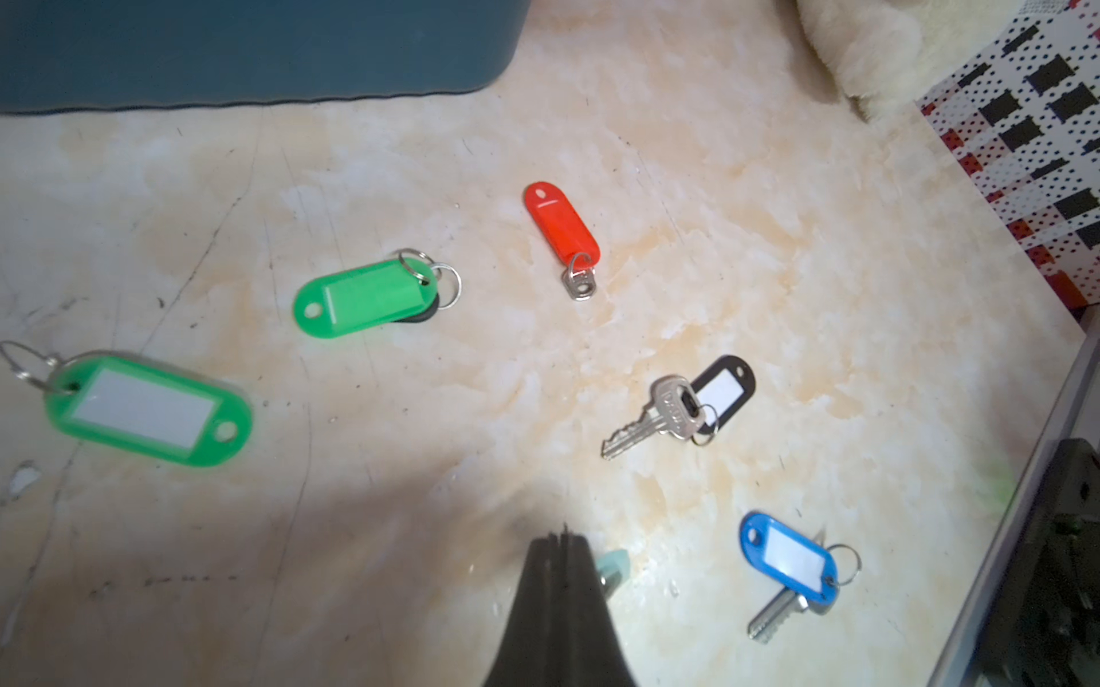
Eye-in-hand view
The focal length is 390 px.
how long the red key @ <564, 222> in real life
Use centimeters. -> 6 centimeters
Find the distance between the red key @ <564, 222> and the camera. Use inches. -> 7 inches
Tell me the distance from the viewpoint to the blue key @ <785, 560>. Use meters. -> 0.17 meters
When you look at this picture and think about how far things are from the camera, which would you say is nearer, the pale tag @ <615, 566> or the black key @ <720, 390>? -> the pale tag
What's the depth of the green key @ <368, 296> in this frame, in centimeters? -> 14 centimeters
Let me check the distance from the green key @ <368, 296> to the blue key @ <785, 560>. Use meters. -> 0.20 meters
